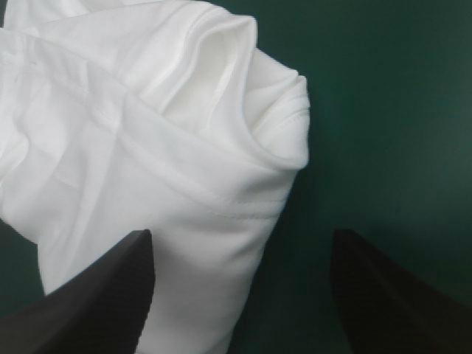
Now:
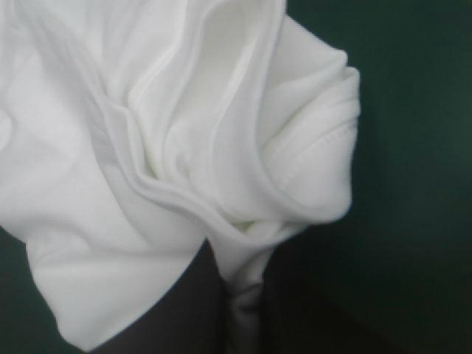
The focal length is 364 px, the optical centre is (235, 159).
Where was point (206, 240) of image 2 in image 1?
moved
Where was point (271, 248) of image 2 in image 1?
on the gripper
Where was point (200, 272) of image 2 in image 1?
on the gripper
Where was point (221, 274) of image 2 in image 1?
on the gripper
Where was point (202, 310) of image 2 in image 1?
on the gripper
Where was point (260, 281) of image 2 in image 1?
on the gripper
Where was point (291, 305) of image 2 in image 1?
on the gripper
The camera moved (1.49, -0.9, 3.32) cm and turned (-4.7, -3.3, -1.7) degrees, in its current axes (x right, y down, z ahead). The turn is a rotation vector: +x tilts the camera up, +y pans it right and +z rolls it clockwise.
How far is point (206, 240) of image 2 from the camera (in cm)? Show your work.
Same point in image 1: it moved, so can't triangulate
Depth by eye: about 10.9 cm
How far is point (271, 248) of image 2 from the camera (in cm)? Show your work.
Same point in image 1: it moves with the camera, so can't triangulate
Depth by eye: about 10.2 cm
